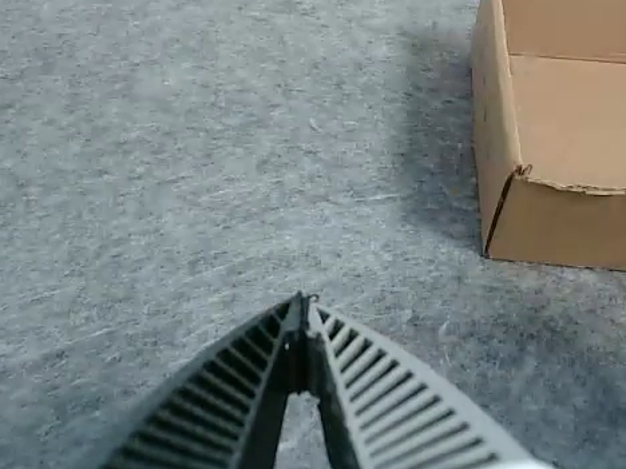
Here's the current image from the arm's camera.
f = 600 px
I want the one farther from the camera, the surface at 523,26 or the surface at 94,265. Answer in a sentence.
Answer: The surface at 523,26, it's more distant.
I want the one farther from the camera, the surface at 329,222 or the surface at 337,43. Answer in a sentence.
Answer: The surface at 337,43, it's more distant.
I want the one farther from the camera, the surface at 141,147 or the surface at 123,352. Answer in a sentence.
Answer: The surface at 141,147, it's more distant.
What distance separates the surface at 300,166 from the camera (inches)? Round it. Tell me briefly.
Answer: 11 inches or so.
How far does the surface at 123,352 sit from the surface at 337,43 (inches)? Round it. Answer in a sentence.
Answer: I get 9 inches.
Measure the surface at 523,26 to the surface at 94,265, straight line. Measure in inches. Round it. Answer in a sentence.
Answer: It comes to 10 inches.
